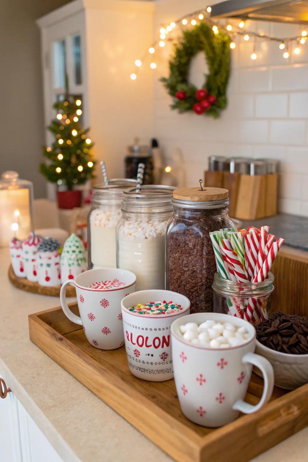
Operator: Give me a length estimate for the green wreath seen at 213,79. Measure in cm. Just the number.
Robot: 26.7
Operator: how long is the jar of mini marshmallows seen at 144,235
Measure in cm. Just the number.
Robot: 15.9
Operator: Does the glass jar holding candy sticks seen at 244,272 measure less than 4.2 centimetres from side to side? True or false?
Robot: False.
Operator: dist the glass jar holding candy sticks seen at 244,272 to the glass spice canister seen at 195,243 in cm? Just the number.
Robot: 8.2
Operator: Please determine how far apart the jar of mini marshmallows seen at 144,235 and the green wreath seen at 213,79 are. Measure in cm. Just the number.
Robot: 113.6
